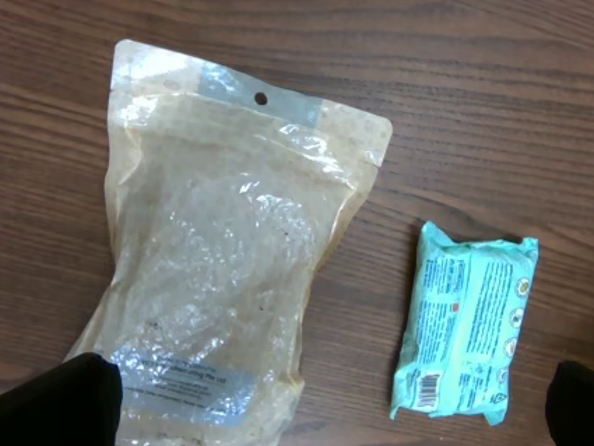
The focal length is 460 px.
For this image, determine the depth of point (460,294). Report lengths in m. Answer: about 0.270 meters
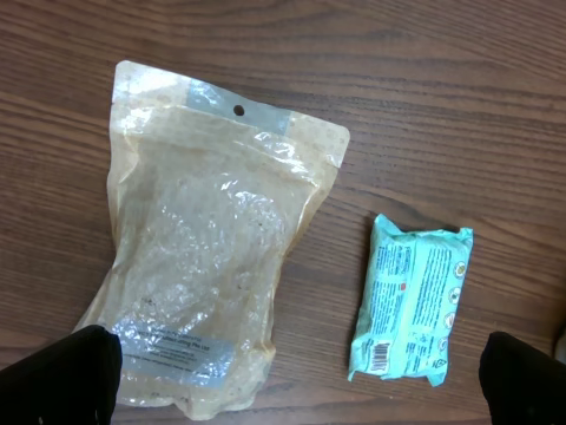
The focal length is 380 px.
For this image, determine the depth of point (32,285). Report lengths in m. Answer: about 0.275 meters
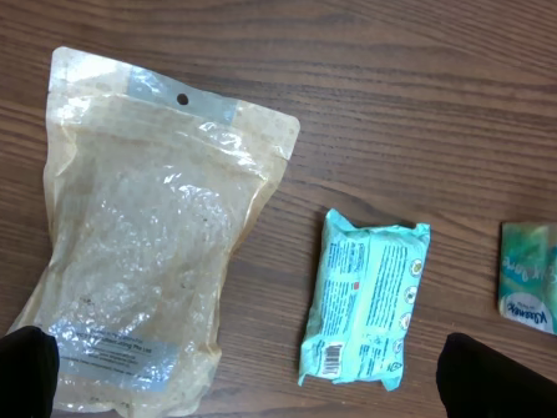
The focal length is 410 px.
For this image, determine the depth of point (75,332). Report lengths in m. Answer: about 0.235 meters
